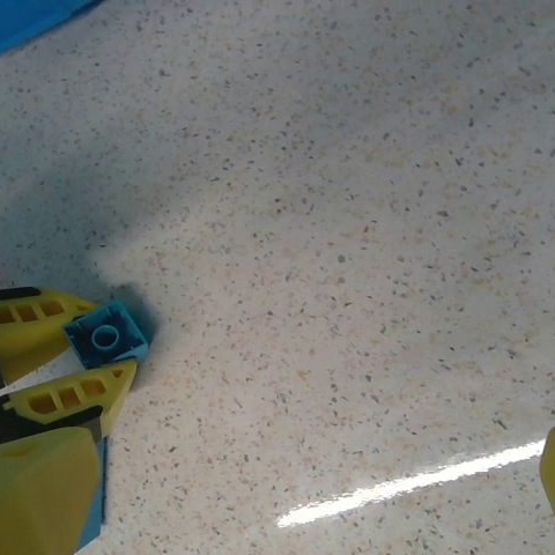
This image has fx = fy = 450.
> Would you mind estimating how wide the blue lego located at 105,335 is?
0.034 meters
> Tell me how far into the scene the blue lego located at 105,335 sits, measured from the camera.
0.246 meters
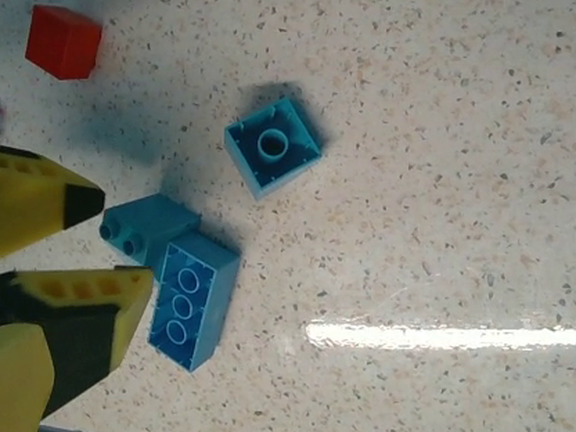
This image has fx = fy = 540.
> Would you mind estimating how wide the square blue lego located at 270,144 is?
0.035 meters
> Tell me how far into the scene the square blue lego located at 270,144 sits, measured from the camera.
0.242 meters
